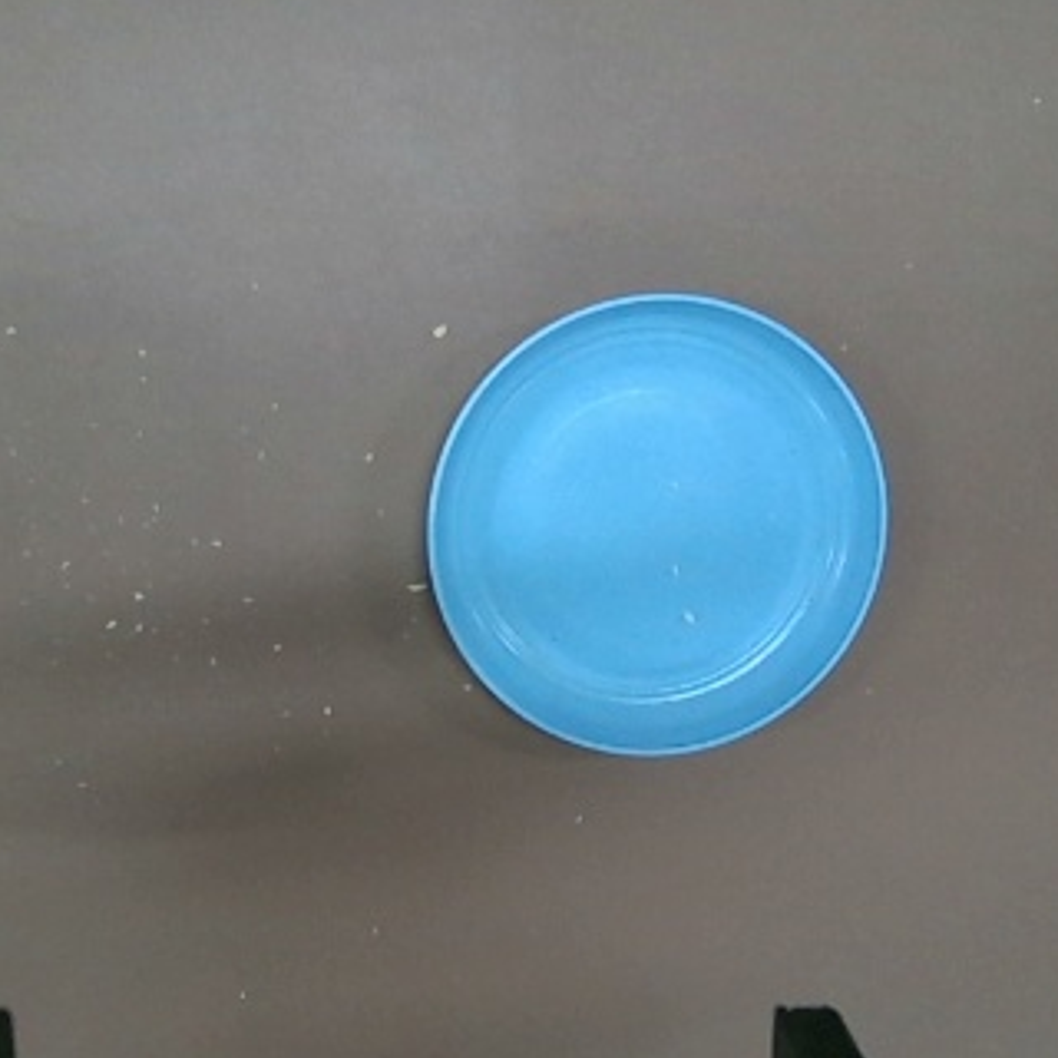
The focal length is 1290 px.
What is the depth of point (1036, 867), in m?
0.61
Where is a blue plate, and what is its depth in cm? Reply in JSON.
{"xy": [656, 520], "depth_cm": 56.2}
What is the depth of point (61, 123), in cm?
51.7
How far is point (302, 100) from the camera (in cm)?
52.4
